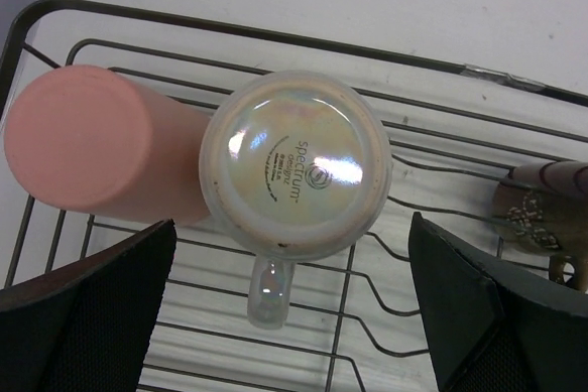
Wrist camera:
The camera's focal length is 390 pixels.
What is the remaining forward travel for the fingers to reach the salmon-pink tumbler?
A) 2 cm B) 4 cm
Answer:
B
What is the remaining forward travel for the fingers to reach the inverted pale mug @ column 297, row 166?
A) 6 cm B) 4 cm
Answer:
B
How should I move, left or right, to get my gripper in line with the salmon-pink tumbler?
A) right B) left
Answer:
B
